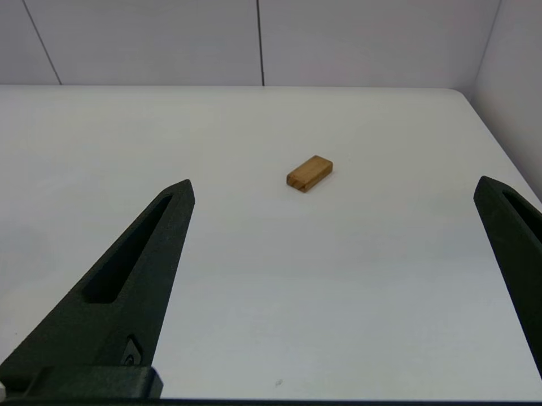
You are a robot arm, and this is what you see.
What's the camera's distance to the rectangular block at [309, 172]? Report lengths in m. No need to be exact. Leave out the unit.
0.43

How far is the point at [412, 336] from me, looking through this camera? Report lengths in m. No need to be exact. Leave out the unit.
0.28

Please tell me the depth of the point at [58, 284] as seen from the camera. Report lengths in m. No need to be exact. Leave out the unit.
0.35

What's the depth of the point at [371, 89] in this frame? Report lengths in m. No need to be exact. Leave out the unit.
0.65

Depth estimate for the point at [93, 72], please. Report lengths in m. No need to be exact. Leave out the unit.
0.71

Looking from the camera, how much further away is the point at [459, 264] than the point at [485, 339]? Report lengths in m. No need to be exact. Leave out the unit.
0.06

